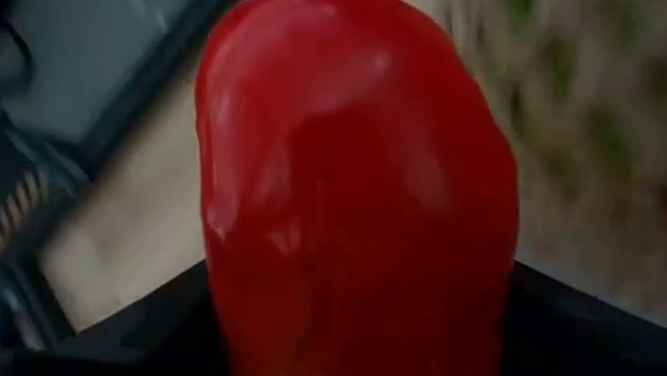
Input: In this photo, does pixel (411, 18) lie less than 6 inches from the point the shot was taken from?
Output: yes
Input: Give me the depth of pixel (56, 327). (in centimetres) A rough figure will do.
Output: about 36 centimetres
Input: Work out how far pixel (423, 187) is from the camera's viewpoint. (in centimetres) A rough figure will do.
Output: about 7 centimetres
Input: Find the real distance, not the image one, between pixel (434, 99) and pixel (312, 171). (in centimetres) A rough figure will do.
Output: about 2 centimetres
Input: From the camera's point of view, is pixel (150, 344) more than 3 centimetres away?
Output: yes
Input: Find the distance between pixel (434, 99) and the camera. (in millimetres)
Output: about 73 millimetres
